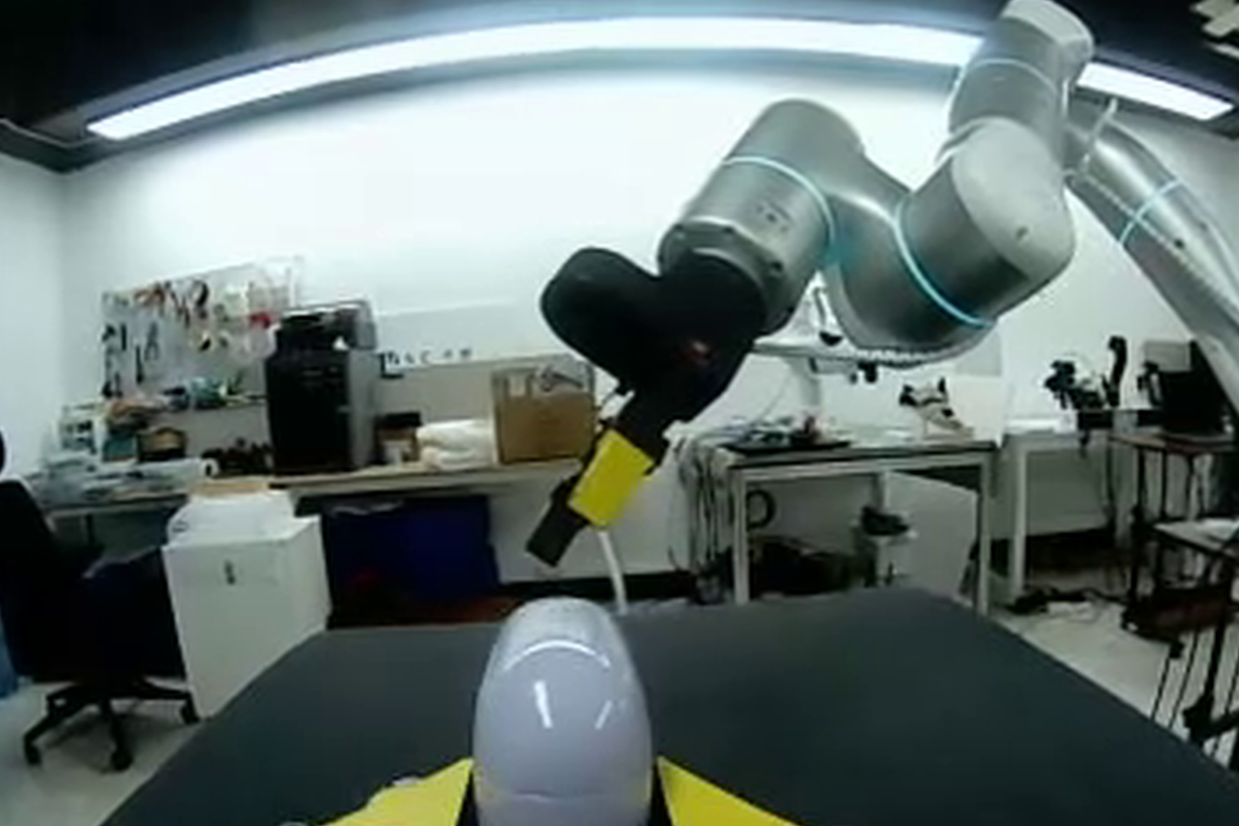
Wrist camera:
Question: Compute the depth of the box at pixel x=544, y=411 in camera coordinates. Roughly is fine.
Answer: roughly 2.5 m

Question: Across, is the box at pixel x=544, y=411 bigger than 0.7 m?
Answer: no

